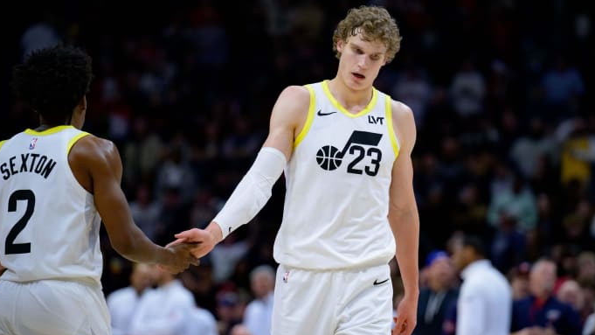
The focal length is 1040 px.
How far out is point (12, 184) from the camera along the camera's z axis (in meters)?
5.97

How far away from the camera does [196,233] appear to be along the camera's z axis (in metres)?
6.32

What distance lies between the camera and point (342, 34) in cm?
675

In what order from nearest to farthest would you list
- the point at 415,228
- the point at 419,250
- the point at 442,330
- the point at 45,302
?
the point at 45,302 < the point at 415,228 < the point at 442,330 < the point at 419,250

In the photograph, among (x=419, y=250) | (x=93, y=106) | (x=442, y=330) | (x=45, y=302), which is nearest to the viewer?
(x=45, y=302)

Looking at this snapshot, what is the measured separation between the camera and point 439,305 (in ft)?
40.4

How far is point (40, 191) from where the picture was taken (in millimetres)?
5897

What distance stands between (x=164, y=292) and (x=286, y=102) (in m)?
7.32

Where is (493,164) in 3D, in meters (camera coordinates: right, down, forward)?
(3.31, -0.04, 17.64)

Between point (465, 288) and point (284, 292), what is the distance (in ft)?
19.5

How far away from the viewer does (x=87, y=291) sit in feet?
19.5

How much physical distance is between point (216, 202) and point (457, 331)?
20.4 ft

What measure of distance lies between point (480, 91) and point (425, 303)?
811 centimetres

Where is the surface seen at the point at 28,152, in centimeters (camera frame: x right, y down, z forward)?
(-154, -9, 600)

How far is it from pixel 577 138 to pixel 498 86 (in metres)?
2.48

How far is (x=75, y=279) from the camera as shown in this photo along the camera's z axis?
19.4 feet

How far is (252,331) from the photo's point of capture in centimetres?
1340

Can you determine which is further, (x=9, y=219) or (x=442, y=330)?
(x=442, y=330)

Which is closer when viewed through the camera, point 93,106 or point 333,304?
point 333,304

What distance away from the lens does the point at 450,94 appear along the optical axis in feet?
65.3

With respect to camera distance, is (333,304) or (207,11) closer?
(333,304)

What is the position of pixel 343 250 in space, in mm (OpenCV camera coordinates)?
(280, 501, 6302)

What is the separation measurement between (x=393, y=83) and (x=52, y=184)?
47.6ft
